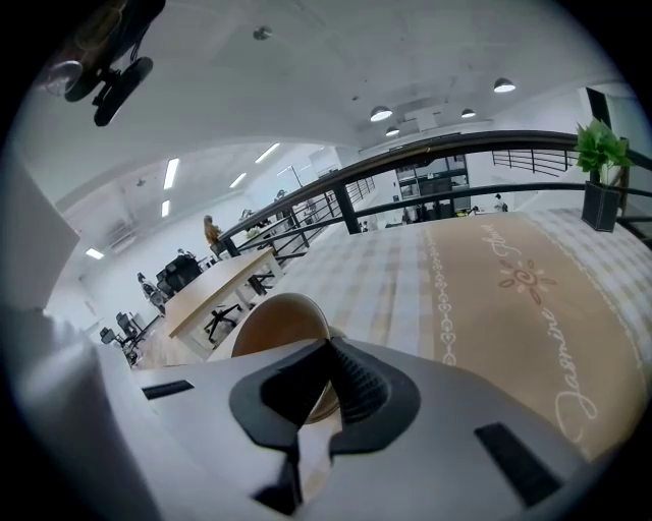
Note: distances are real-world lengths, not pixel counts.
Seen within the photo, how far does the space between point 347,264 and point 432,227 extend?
298 millimetres

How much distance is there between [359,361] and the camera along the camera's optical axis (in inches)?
2.88

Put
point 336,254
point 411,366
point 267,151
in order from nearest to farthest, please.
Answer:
point 411,366
point 336,254
point 267,151

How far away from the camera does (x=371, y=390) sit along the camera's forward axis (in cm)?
6.2

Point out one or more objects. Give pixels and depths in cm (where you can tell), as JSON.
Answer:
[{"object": "dark railing", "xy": [458, 148]}, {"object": "held bowl", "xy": [277, 329], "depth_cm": 15.1}, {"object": "potted plant", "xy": [601, 164]}]

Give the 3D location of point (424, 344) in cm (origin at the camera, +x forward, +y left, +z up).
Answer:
(17.4, -12.7, -11.3)

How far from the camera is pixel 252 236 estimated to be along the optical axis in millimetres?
2131

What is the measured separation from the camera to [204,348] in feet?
2.031

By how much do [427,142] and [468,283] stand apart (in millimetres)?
554

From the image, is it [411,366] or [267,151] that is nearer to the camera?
[411,366]

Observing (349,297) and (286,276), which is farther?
(286,276)

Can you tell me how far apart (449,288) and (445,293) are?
0.015 meters

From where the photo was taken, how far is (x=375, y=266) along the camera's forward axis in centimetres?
37.9

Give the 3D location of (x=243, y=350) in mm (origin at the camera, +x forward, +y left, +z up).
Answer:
(142, 95, -98)

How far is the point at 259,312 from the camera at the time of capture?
0.488 feet

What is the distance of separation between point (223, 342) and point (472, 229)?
29.20 inches

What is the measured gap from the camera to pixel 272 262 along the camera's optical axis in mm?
1062

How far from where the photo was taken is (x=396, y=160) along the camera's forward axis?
526 millimetres
